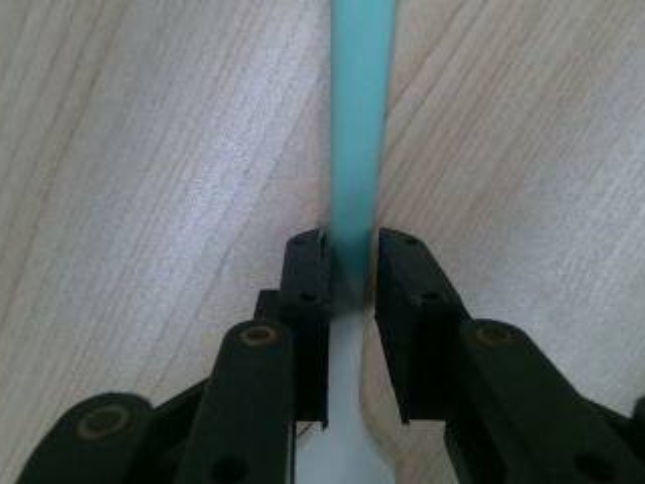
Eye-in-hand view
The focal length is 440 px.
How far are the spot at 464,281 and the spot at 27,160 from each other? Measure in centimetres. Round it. Roughly 12 cm.
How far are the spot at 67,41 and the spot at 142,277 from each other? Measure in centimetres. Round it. Roughly 6 cm.
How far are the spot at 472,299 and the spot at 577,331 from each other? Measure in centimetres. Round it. Roughly 3 cm.
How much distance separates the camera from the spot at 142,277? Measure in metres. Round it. Roughly 0.11 m.
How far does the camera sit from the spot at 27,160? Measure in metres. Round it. Roughly 0.11 m.
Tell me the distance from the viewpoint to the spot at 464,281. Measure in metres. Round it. Roughly 0.11 m.
